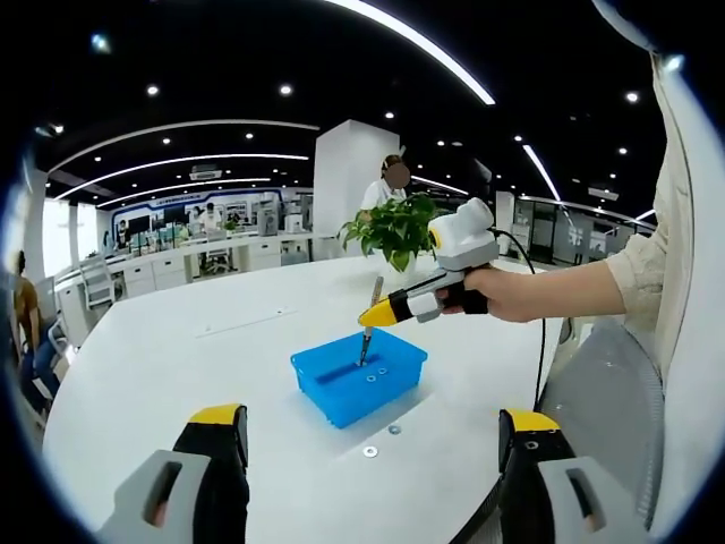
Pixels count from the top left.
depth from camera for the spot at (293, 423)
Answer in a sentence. Relative to the camera, the spot at (293, 423) sits at a depth of 0.26 meters.
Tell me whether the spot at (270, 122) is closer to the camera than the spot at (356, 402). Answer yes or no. no
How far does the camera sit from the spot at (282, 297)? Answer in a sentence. The photo places the spot at (282, 297) at a depth of 0.71 meters.
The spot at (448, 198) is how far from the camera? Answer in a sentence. The spot at (448, 198) has a depth from the camera of 4.75 meters.
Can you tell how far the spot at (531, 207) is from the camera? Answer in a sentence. The camera is separated from the spot at (531, 207) by 4.51 meters.
